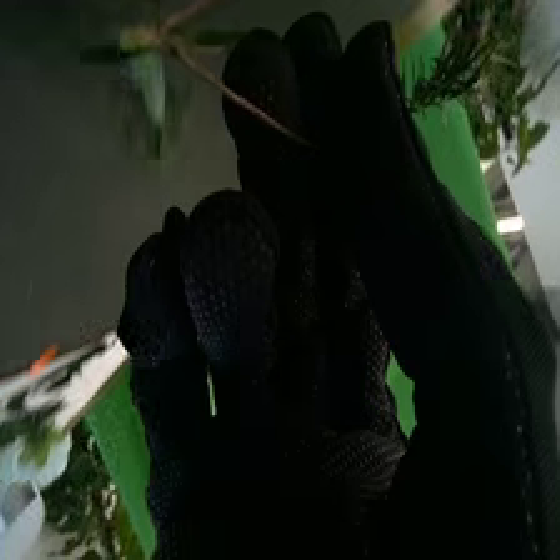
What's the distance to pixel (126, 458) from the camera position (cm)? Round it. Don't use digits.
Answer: one hundred thirty-seven centimetres
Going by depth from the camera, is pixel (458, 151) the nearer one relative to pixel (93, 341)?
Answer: no
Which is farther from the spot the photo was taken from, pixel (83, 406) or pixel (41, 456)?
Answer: pixel (83, 406)
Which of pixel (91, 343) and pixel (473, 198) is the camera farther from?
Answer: pixel (473, 198)
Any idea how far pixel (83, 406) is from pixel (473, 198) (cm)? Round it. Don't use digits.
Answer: one hundred forty-seven centimetres
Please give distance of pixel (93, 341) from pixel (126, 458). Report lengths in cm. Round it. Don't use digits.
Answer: one hundred thirty-three centimetres
